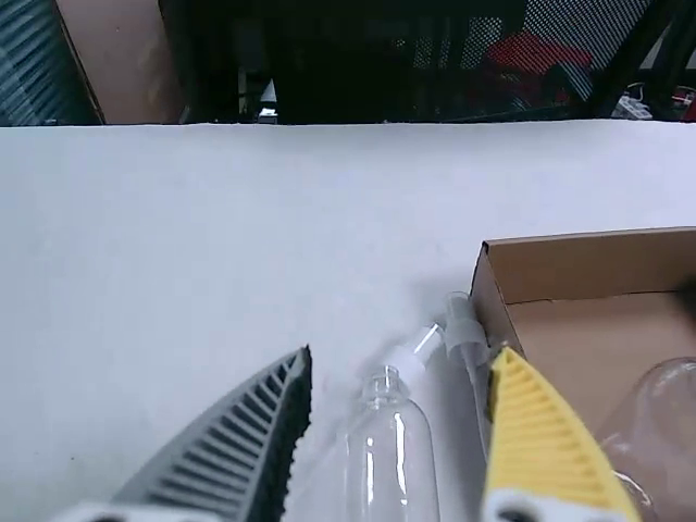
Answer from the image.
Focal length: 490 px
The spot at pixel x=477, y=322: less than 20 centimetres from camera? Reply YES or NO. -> NO
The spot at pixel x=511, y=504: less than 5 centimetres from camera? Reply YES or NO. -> NO
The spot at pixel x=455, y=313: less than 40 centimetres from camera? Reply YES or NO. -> YES
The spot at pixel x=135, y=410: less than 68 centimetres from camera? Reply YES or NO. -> YES
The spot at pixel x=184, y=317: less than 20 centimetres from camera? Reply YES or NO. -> NO
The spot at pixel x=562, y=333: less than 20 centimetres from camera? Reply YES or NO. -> NO
